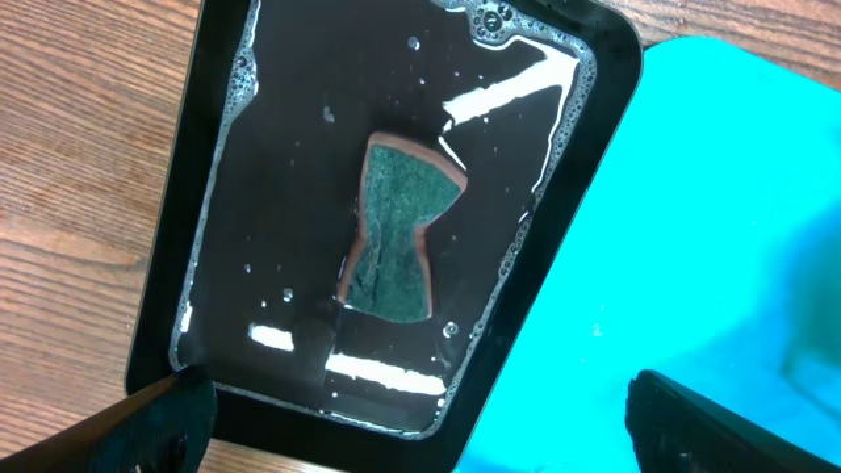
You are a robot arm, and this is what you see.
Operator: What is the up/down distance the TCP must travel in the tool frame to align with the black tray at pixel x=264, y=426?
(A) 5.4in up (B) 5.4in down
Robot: B
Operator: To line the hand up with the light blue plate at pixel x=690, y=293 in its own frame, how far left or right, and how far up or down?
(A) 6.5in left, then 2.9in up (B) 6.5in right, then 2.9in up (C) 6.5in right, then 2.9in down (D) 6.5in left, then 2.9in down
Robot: C
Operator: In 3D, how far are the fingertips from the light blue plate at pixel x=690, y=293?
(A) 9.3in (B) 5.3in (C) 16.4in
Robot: A
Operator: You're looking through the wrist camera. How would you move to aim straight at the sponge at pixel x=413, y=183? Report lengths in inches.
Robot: 0.2in left, then 0.2in up
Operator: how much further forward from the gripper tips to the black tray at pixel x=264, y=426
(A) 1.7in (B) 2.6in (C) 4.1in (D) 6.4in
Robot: C
